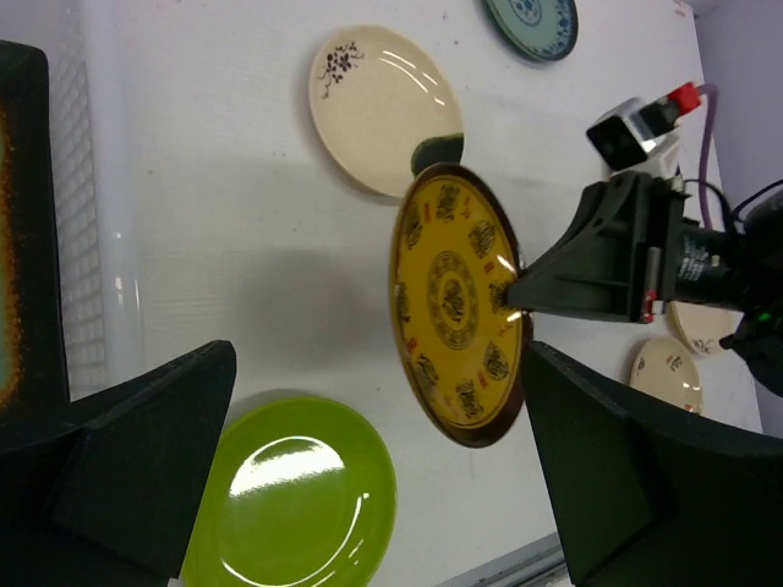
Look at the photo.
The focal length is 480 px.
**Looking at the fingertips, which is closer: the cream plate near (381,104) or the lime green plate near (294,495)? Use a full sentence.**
Between the lime green plate near (294,495) and the cream plate near (381,104), the end-of-arm tool is nearest to the lime green plate.

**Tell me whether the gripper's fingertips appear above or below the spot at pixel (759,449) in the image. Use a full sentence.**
In the image, the gripper's fingertips are above the spot at pixel (759,449).

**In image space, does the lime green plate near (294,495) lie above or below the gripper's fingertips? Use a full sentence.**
In the picture, the lime green plate near (294,495) is below the gripper's fingertips.

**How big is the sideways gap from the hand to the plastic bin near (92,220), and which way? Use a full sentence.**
Taken left-right from the claw, the plastic bin is located 4.9 inches to the left.

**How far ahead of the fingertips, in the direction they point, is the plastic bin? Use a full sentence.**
Ignoring sideways offset, the plastic bin is ahead of the fingertips along the tool axis by 2.9 inches.

